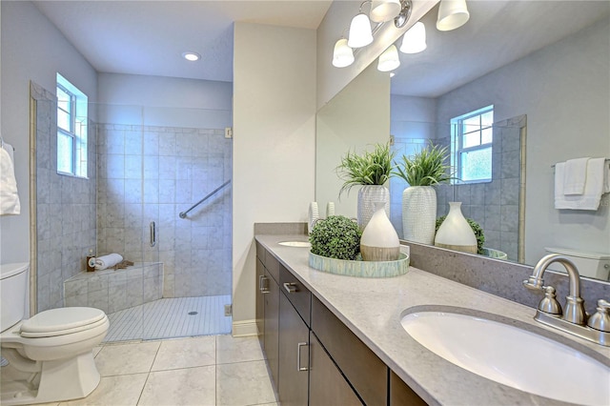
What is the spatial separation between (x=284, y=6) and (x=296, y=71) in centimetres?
51

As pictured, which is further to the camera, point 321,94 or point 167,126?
point 167,126

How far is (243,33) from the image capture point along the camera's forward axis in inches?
104

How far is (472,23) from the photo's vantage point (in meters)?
1.17

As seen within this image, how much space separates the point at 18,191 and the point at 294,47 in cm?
244

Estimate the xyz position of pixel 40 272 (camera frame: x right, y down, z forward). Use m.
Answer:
(-2.11, 0.55, 2.48)

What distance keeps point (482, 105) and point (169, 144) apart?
117 inches

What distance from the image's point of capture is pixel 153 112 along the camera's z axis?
3.17 m

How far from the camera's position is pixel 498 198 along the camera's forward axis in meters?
1.07

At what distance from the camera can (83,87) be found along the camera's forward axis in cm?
322

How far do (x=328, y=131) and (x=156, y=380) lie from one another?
2.14 metres

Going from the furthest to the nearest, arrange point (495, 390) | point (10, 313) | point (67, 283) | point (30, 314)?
point (67, 283)
point (30, 314)
point (10, 313)
point (495, 390)

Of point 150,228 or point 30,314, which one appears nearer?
point 30,314

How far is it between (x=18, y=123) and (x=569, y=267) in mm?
3148

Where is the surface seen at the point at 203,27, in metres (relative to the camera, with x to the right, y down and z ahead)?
(-0.87, -1.50, 2.65)

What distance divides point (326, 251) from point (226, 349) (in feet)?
4.94

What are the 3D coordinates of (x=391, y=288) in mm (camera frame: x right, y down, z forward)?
(302, 299, 1089)

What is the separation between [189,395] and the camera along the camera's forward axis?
1790 millimetres

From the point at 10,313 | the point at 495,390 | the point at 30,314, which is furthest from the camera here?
the point at 30,314

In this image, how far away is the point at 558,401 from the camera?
0.45 metres

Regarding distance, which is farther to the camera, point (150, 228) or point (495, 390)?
point (150, 228)

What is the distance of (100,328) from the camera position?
186 centimetres

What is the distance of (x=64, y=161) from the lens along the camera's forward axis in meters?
2.88
